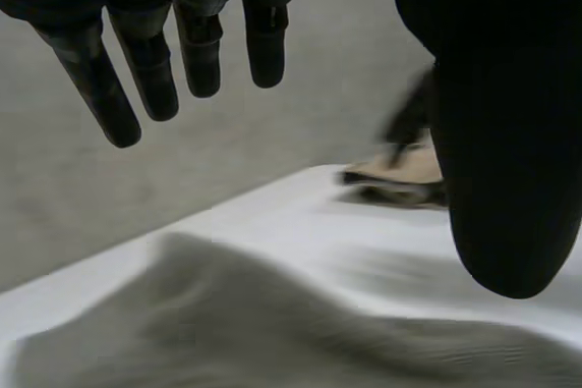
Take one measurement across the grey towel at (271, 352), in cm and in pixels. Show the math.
Physical span ≈ 47.0 cm
Edges: (21, 352), (581, 352)
Span in pixels = 581 − 21 = 560 px
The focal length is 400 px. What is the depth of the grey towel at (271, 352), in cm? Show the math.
Distance = focal length × physical span ÷ span in pixels = 400 × 47.0 ÷ 560 = 33.6 cm
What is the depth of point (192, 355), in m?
0.328
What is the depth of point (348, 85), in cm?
107.7
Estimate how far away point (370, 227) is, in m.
0.519
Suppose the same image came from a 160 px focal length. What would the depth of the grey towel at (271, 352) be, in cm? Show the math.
Distance = focal length × physical span ÷ span in pixels = 160 × 47.0 ÷ 560 = 13.4 cm
